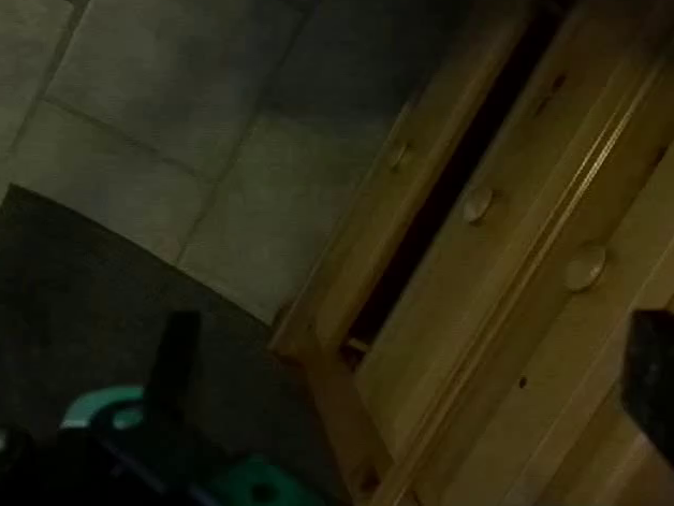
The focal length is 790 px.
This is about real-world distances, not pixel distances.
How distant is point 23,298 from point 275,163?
0.446 m

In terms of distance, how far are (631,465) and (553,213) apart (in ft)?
0.922

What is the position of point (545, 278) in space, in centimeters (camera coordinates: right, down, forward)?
(18.1, 2.2, 71.1)

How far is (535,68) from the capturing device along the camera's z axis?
882 millimetres

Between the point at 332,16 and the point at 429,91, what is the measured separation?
7.68 inches

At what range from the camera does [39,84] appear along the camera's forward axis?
1.124 meters

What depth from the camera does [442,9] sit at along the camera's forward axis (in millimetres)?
1162

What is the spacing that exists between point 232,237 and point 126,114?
0.809ft

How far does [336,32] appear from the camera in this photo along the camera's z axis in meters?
1.151

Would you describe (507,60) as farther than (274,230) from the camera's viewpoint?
No

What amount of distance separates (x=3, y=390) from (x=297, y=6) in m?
0.758

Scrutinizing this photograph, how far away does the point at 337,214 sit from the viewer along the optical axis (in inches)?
48.19

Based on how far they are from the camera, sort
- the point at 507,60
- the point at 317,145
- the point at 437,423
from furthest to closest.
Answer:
the point at 317,145, the point at 507,60, the point at 437,423

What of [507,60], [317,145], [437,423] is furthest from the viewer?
[317,145]

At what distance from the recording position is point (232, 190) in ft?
3.912

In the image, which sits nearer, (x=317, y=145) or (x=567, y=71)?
(x=567, y=71)

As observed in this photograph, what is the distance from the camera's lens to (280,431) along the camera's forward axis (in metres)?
1.331

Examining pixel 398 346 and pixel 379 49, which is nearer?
pixel 398 346

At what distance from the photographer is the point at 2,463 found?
0.330 ft

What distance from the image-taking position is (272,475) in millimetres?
95

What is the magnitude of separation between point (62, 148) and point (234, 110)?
266 mm

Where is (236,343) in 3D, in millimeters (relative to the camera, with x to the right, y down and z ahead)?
(-164, 146, 1270)

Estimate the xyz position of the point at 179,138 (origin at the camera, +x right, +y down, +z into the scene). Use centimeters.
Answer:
(-23.7, -17.3, 116.5)
